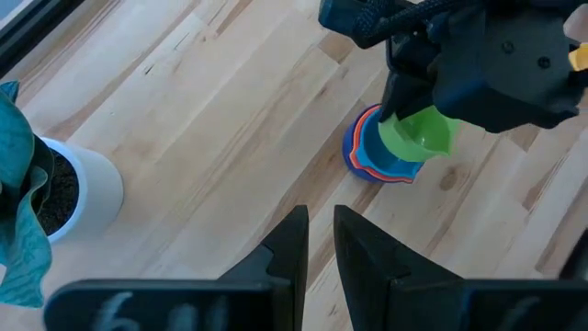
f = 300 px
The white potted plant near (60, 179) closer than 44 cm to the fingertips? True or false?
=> true
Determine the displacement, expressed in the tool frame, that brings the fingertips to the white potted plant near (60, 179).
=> left 21.6 cm, down 4.1 cm, forward 13.9 cm
